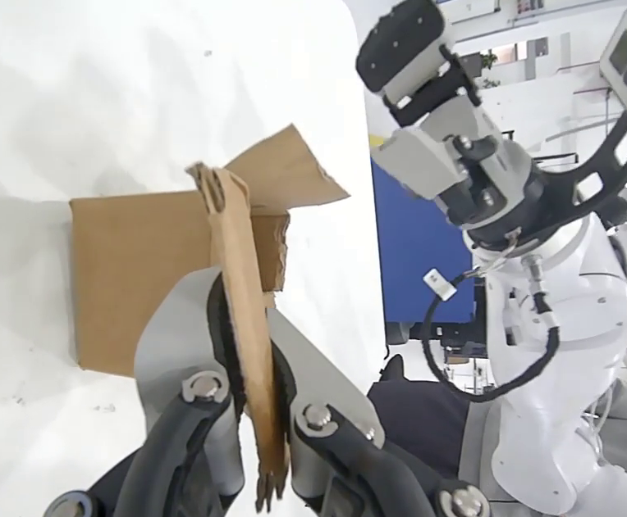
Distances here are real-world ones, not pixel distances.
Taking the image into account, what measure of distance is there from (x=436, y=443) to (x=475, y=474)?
133 mm

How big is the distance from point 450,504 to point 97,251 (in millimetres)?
171

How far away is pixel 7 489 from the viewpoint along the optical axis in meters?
0.14

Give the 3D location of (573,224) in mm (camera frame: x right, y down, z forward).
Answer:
(175, -22, 281)

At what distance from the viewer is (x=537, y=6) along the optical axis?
587.0 centimetres

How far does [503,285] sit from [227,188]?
0.914ft

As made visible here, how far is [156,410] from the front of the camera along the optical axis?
87 mm

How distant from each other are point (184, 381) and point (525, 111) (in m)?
7.47

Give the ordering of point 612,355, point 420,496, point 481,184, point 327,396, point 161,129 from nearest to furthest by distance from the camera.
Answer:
point 420,496 < point 327,396 < point 481,184 < point 161,129 < point 612,355

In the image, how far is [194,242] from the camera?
15.4 cm

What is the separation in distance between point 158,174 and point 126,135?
0.03m

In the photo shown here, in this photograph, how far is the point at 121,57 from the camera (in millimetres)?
226

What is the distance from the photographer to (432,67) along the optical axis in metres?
0.26

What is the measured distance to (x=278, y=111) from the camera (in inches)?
16.17

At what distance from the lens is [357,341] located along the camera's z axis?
1.999ft

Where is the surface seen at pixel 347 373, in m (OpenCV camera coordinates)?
(0.050, 0.166, 0.563)

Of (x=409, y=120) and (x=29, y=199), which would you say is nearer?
(x=29, y=199)

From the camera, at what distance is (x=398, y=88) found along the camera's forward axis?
268 mm

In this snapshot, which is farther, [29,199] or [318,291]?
[318,291]

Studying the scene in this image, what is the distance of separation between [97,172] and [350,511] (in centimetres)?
20.5

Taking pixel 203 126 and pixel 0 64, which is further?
pixel 203 126

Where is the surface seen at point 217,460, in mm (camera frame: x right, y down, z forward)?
(-21, 44, 81)

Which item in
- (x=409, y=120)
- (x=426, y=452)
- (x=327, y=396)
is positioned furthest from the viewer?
(x=426, y=452)
